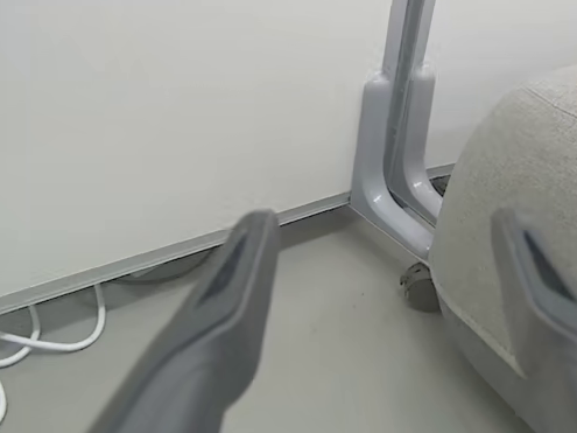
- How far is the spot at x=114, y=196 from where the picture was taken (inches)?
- 23.3in
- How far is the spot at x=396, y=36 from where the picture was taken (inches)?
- 26.2in
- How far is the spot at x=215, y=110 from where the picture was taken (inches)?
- 23.4in
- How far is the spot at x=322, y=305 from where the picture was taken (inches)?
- 27.6in
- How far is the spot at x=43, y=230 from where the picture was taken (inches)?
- 22.5in
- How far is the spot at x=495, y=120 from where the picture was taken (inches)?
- 18.4in
